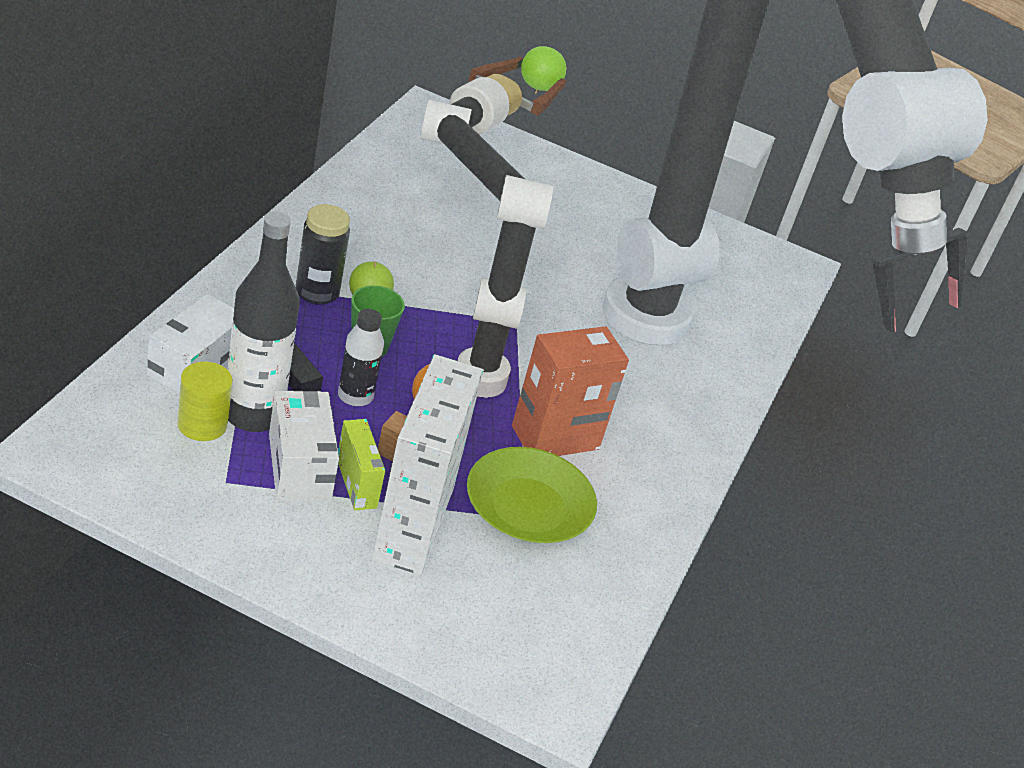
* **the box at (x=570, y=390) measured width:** 0.4ft.
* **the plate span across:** 0.5ft.
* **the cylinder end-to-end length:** 0.3ft.
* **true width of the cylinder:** 0.2ft.
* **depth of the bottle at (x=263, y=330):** 5.9ft.
